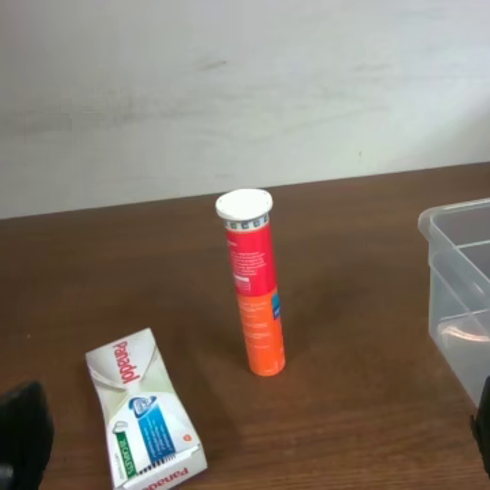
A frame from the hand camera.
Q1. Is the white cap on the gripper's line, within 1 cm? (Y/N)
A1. N

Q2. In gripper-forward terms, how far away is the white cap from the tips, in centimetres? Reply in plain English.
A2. The white cap: 18.0 cm.

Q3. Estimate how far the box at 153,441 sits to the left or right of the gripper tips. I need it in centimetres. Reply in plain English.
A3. 6.5 cm to the left, more or less.

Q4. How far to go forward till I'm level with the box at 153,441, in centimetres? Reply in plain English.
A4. 10.4 cm forward.

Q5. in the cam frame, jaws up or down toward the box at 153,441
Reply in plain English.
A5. Down, in the image.

